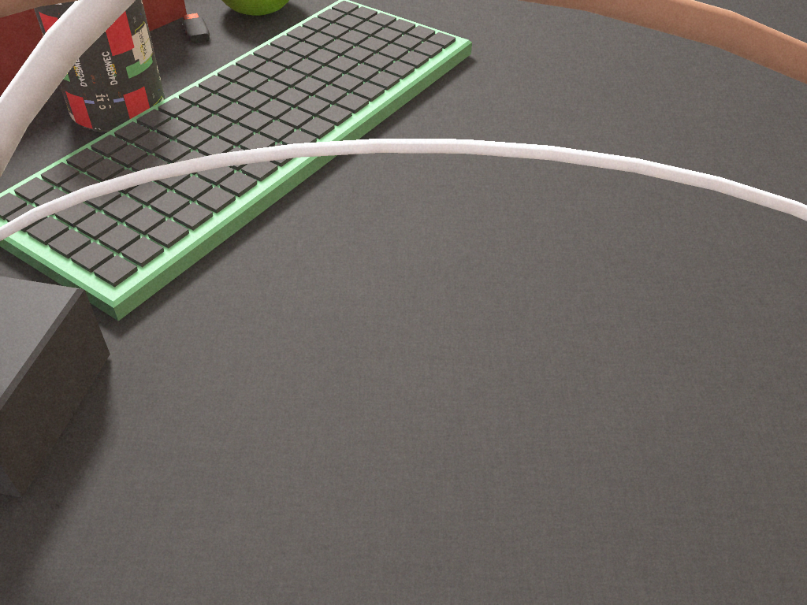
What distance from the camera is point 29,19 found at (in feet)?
1.826

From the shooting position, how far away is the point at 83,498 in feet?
1.107

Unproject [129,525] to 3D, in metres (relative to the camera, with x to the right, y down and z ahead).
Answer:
(-0.117, 0.095, 0.329)

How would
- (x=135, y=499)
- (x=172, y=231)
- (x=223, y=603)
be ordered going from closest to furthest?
(x=223, y=603)
(x=135, y=499)
(x=172, y=231)

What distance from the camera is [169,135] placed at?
50.5 centimetres

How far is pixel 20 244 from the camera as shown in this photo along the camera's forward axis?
432 mm

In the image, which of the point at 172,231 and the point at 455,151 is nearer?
the point at 455,151

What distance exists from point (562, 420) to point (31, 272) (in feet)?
0.993

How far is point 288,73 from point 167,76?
0.101m

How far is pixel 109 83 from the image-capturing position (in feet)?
1.660

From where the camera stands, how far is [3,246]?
0.446m

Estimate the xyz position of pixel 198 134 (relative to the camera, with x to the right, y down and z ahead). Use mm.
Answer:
(-134, -110, 505)

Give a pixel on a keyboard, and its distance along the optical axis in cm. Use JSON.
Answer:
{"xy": [221, 113], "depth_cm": 52.3}

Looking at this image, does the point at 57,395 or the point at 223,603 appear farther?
the point at 57,395

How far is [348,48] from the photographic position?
590 millimetres

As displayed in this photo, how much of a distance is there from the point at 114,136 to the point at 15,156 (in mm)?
73

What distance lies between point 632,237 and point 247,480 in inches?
10.53

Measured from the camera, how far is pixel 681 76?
1.965ft
